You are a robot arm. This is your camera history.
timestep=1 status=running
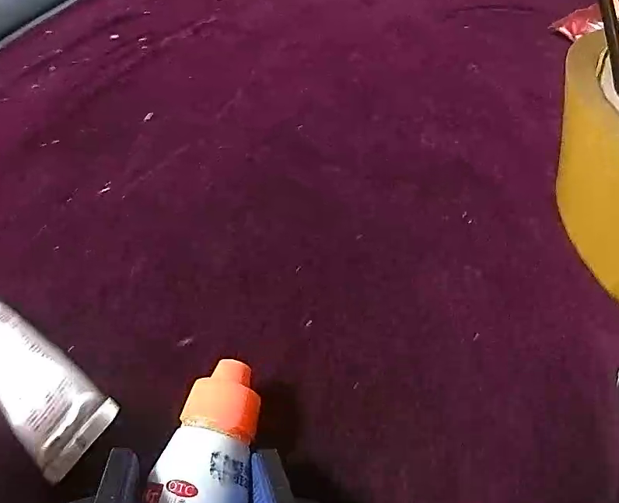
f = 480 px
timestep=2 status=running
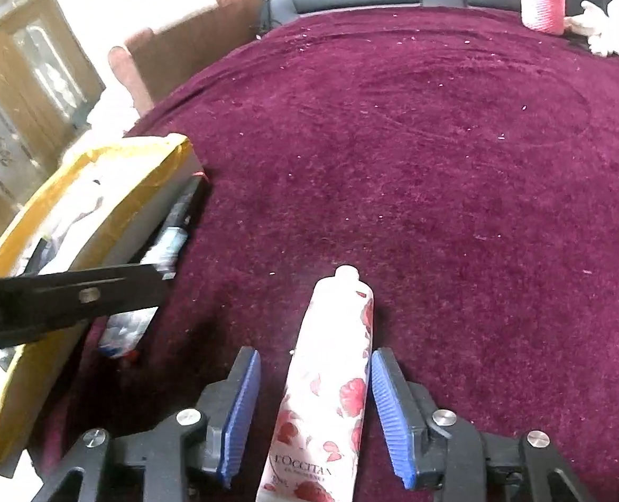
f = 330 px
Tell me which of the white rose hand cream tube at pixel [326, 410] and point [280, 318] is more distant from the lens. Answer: point [280, 318]
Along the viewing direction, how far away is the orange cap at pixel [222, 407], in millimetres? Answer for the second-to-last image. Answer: 116
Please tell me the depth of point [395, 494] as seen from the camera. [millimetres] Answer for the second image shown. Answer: 86
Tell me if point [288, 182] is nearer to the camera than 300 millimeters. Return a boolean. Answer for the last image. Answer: true
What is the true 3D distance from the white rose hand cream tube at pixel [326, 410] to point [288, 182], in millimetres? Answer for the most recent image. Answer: 151
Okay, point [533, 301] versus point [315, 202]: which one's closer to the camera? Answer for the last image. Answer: point [533, 301]
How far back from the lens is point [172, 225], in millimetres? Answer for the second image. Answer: 196
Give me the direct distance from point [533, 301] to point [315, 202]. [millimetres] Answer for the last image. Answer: 130
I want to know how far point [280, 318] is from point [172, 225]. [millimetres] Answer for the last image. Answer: 101
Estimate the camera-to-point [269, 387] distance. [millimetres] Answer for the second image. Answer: 126
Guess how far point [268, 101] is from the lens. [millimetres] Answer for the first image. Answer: 241
